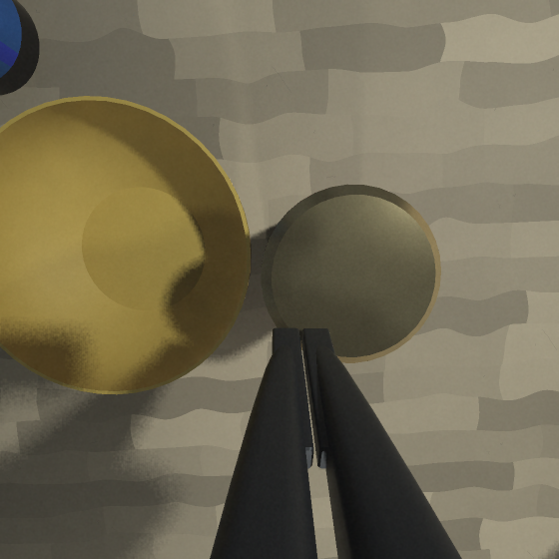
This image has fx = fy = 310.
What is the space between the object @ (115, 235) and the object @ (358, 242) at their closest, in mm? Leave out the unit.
9

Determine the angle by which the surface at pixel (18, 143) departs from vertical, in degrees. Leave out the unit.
9

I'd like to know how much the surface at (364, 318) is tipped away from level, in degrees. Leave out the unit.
0

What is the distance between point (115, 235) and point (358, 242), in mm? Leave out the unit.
183

